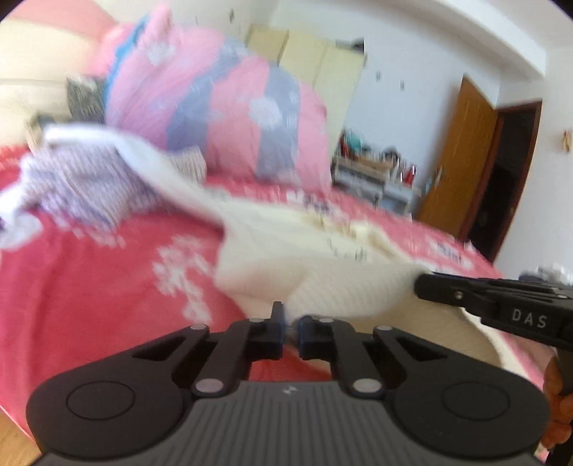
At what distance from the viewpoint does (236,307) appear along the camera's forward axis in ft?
0.874

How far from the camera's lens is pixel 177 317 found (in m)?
0.220

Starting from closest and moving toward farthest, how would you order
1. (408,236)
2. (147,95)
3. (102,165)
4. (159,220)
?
(102,165)
(159,220)
(147,95)
(408,236)

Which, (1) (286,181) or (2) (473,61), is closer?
(1) (286,181)

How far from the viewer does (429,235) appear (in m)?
1.140

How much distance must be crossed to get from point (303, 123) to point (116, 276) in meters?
0.809

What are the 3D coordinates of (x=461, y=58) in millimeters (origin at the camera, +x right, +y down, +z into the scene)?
(1896, -2050, 1924)

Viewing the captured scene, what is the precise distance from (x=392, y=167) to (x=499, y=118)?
1.606m

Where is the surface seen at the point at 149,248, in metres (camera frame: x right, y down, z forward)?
(-0.174, 0.002, 0.308)

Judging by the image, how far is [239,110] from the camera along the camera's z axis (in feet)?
2.424

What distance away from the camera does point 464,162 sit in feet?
7.051

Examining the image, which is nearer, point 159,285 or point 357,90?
point 159,285

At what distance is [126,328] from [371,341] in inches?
7.43

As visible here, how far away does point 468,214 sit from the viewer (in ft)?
8.155

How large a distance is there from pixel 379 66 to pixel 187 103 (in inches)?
94.03

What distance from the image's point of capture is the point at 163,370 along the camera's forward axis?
6.4 cm

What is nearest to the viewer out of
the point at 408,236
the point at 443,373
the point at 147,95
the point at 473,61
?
the point at 443,373

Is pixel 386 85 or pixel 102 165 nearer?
pixel 102 165

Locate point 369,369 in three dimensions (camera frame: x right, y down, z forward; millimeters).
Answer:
(24, 35, 70)

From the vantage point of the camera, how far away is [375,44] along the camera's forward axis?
2058mm

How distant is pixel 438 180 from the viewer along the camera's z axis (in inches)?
83.86

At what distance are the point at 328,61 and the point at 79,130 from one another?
7.220 ft

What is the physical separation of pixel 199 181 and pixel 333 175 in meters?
1.843
